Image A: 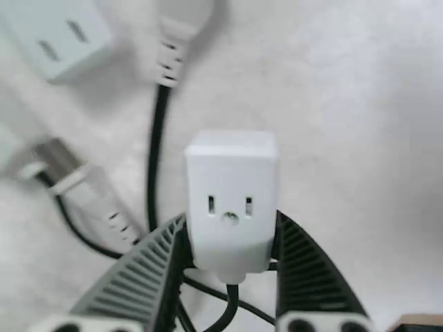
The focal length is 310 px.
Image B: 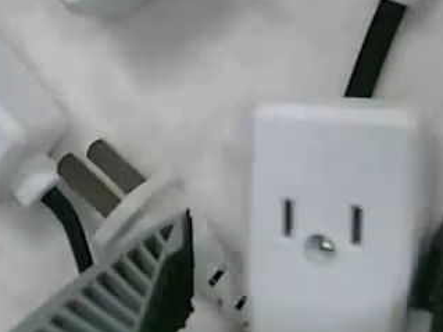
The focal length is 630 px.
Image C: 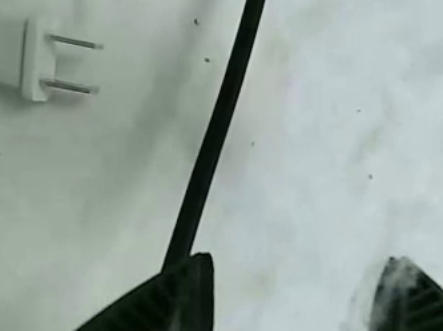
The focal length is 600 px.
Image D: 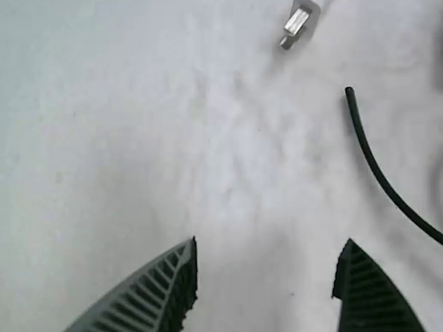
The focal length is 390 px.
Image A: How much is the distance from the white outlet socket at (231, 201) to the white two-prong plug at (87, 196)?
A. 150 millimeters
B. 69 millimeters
B
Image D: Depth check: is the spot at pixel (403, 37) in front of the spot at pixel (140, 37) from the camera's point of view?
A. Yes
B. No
A
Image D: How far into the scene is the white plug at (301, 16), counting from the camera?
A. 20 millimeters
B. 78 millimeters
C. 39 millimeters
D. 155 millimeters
D
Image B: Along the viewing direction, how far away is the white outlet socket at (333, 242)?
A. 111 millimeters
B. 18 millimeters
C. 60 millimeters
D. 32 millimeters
A
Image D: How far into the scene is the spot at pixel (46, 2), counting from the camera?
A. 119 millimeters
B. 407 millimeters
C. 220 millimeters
C
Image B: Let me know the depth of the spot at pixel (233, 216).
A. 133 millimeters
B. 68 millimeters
A
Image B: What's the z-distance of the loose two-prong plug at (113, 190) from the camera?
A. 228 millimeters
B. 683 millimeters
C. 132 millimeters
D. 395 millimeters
C
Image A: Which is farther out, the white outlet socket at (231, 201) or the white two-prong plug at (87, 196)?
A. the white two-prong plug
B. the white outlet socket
A
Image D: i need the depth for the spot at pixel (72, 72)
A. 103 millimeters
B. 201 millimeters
B
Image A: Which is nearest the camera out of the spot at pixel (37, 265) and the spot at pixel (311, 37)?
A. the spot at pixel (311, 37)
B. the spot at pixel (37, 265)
A
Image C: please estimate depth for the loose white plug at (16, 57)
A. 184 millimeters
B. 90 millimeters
A
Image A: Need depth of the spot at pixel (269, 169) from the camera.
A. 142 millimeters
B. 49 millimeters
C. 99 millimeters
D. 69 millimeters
C
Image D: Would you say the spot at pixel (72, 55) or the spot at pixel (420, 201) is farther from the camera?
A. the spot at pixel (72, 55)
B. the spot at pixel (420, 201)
A
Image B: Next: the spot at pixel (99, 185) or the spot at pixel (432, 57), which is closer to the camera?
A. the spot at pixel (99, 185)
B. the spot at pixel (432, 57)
B
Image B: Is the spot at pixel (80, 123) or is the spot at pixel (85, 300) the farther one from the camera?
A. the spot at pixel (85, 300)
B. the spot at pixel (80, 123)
B
